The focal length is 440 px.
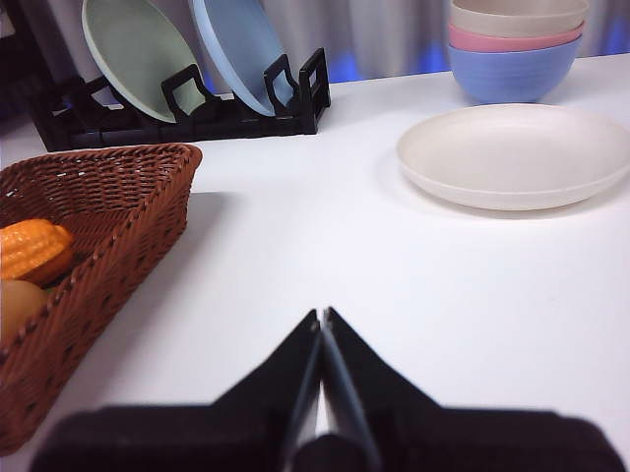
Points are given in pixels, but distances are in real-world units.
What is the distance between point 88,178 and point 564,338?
412 mm

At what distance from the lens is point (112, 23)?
1.901ft

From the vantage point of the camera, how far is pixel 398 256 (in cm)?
33.0

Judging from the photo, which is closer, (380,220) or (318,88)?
(380,220)

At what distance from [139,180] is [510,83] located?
1.325ft

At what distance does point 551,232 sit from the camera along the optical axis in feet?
1.068

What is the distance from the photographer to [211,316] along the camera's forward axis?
302 mm

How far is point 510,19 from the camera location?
0.453 m

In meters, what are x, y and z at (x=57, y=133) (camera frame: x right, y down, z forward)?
(-0.377, -0.145, 0.635)

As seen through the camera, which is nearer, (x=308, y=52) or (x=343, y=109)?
(x=343, y=109)

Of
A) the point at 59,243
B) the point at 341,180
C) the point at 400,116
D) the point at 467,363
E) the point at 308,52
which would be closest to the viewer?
the point at 467,363

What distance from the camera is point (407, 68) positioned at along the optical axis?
73.8 cm

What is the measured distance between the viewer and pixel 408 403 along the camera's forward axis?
79 millimetres

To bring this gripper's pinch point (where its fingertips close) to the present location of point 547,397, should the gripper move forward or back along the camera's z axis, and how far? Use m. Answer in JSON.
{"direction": "forward", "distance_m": 0.095}

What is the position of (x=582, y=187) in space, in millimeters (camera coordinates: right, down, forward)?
(184, -34, 317)

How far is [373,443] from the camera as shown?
0.228 ft

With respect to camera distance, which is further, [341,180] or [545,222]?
[341,180]

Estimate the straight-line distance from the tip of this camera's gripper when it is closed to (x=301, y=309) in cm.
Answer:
17.5

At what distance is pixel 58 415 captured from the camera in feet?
0.822

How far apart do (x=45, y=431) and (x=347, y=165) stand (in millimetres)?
346

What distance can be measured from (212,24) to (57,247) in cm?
30.9

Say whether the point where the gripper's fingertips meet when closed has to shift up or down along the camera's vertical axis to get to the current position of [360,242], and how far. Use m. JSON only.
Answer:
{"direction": "up", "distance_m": 0.023}

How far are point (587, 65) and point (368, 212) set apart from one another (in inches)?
19.01

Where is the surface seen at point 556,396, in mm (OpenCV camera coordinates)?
(114, 80, 218)

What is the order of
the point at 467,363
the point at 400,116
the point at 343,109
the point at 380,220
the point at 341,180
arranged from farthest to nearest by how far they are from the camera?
the point at 343,109, the point at 400,116, the point at 341,180, the point at 380,220, the point at 467,363

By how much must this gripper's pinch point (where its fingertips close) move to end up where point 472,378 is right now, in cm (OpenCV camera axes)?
(7.8, 4.6, 11.0)

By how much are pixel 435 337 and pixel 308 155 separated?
0.307 meters
